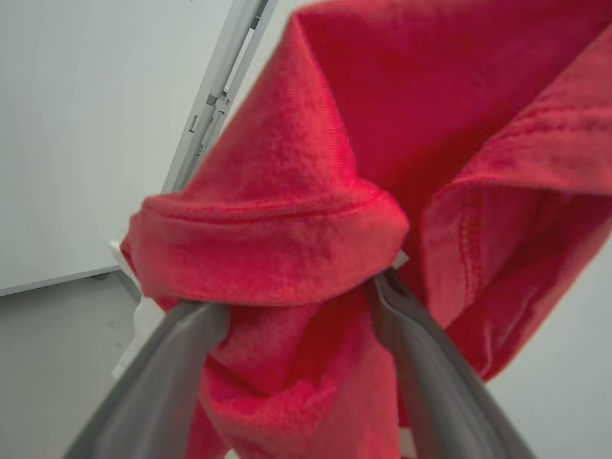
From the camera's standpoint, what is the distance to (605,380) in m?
0.459

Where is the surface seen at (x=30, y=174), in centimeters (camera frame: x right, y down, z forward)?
(-42.3, -8.4, 44.4)

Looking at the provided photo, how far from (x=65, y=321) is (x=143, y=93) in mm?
502

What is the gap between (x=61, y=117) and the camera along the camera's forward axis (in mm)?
429

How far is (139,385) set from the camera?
0.061 meters

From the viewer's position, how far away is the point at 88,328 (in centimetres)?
63.9

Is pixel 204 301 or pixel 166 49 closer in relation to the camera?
pixel 204 301

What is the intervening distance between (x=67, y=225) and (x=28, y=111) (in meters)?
0.227

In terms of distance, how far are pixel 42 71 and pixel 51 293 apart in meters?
0.500

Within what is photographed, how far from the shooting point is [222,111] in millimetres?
679

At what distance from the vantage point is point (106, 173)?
543 mm

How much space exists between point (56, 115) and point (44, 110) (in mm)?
17

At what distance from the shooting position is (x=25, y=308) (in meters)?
0.595

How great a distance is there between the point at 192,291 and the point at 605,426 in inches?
26.32

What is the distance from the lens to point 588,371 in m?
0.468

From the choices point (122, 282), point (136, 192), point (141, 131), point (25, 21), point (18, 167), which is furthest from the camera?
point (122, 282)

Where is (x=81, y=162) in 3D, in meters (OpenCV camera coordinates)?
(-0.376, -0.113, 0.495)

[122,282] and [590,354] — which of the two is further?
[122,282]

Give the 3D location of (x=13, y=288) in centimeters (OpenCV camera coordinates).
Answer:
(-54.8, 11.1, 53.7)

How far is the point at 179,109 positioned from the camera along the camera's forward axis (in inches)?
22.73

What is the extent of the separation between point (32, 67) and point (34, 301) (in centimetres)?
50.0

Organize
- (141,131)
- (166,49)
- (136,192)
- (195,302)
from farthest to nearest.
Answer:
1. (136,192)
2. (141,131)
3. (166,49)
4. (195,302)

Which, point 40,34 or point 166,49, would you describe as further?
point 166,49
